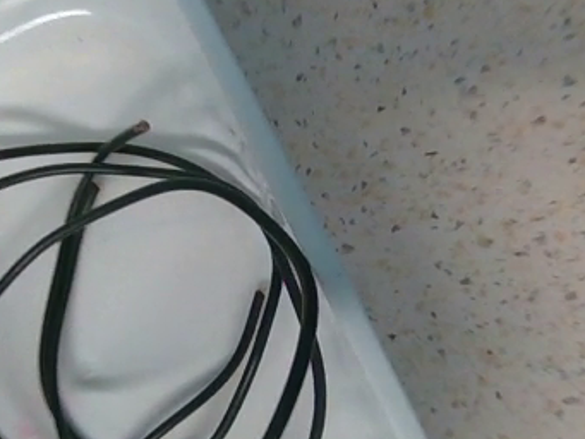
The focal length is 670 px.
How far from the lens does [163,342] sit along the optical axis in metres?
0.200

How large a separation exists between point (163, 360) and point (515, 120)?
12.8 cm

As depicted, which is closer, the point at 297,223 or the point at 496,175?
the point at 297,223

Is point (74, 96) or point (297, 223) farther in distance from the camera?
point (74, 96)

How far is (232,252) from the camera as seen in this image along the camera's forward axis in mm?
201

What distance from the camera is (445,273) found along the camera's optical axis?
203mm

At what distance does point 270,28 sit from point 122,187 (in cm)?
6.8

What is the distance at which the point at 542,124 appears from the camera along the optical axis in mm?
206

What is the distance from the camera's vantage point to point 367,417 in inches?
7.62

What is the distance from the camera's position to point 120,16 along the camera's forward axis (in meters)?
0.205

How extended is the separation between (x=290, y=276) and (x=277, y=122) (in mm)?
50

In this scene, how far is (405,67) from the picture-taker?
0.691ft

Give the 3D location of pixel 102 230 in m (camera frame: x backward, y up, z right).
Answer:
(-0.205, -0.003, -0.059)

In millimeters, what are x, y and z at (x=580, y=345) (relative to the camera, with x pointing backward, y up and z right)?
(-198, -37, 84)

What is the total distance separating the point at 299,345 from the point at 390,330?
3.1 centimetres

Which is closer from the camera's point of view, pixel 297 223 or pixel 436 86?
pixel 297 223

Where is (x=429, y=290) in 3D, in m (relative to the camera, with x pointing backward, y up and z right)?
(-0.202, -0.021, 0.041)

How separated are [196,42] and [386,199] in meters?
0.082

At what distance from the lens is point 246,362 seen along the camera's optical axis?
0.648ft

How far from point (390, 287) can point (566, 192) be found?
2.33 inches

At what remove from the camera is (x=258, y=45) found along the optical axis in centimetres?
21.4
